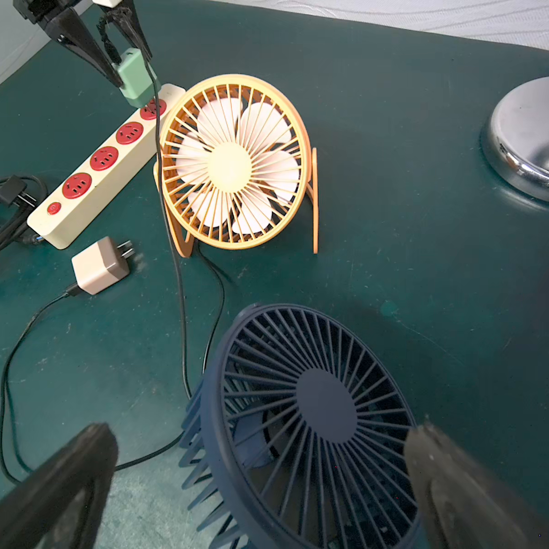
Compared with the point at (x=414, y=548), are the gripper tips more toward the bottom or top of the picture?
The gripper tips are closer to the top edge than the point at (x=414, y=548).
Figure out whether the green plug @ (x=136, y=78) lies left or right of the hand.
I'd say left.
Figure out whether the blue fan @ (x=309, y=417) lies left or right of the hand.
I'd say right.
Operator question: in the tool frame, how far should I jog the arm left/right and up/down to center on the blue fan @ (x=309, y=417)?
It's 2.9 cm right and 4.6 cm down in the gripper's frame.
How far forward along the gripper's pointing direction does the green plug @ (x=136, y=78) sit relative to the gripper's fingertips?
Roughly 34.8 cm.
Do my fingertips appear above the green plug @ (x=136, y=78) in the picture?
No.
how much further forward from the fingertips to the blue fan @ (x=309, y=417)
Estimated 4.7 cm.
